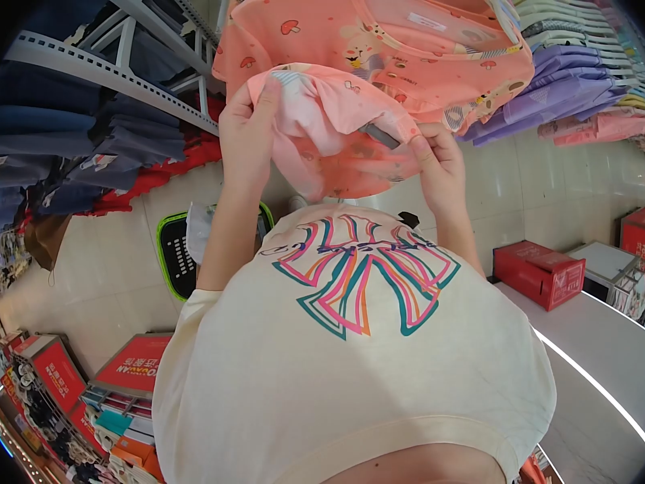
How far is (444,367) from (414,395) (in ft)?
0.106

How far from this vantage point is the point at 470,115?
1.149ft

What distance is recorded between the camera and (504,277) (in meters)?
1.236

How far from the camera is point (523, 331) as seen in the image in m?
0.160

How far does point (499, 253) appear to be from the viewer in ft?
4.245

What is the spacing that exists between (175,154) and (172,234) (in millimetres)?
436

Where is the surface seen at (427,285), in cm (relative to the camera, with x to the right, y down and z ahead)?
(8.6, 3.5, 18.8)

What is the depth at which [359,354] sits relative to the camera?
15.2cm

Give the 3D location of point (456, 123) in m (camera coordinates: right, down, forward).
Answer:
(0.247, -0.225, 0.376)

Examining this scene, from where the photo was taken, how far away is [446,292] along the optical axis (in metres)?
0.183

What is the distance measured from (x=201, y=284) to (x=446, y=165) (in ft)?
1.041

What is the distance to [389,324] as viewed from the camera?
0.168 m

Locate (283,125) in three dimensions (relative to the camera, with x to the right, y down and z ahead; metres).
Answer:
(-0.039, -0.116, 0.226)

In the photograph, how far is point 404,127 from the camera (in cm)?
22.0

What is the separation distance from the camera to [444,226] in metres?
0.288

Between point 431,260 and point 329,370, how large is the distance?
0.131 m

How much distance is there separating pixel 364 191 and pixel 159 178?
3.397 feet
